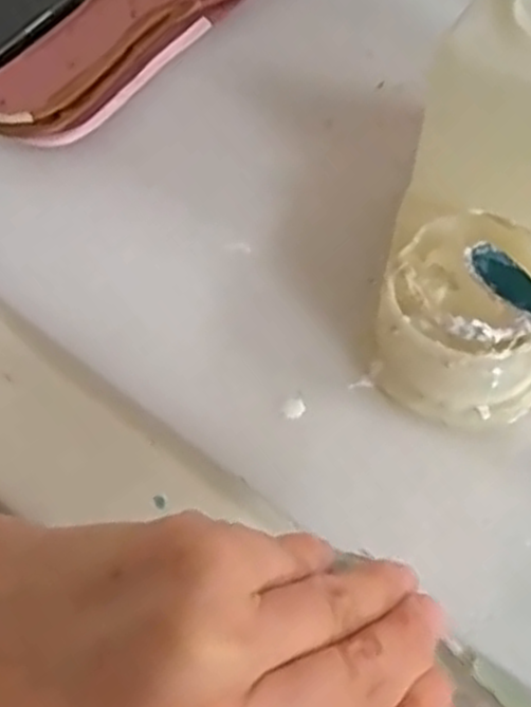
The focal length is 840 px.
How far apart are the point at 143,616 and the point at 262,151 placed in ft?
1.098

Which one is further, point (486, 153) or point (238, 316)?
point (238, 316)

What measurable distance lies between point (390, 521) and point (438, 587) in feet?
0.096

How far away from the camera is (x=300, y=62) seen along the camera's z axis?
0.485 meters

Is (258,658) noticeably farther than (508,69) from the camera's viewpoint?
No

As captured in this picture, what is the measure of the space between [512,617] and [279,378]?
13.3 cm

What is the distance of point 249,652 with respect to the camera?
0.153 metres

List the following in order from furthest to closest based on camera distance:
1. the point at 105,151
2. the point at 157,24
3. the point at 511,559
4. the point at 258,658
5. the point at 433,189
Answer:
the point at 157,24 → the point at 105,151 → the point at 433,189 → the point at 511,559 → the point at 258,658

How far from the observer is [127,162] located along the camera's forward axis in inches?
16.97

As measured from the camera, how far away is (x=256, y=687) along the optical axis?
0.152 m

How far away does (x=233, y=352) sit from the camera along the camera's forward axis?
378 mm

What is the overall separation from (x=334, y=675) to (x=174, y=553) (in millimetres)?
40

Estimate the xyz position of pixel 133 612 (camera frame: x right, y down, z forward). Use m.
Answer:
(-0.024, 0.047, 0.156)

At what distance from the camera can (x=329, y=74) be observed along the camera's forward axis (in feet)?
1.578

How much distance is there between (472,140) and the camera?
1.106 ft

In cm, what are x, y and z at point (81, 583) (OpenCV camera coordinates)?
(-3.6, 4.5, 16.6)

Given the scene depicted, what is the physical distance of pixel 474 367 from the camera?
12.72 inches

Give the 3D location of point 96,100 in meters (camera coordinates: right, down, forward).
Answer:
(-0.091, -0.136, 0.444)

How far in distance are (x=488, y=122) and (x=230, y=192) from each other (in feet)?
0.481

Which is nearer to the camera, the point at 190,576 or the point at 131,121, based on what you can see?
the point at 190,576

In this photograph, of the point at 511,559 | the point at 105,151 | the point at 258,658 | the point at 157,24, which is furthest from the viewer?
the point at 157,24

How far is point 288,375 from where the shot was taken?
1.210 ft

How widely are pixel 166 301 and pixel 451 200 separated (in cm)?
13.7
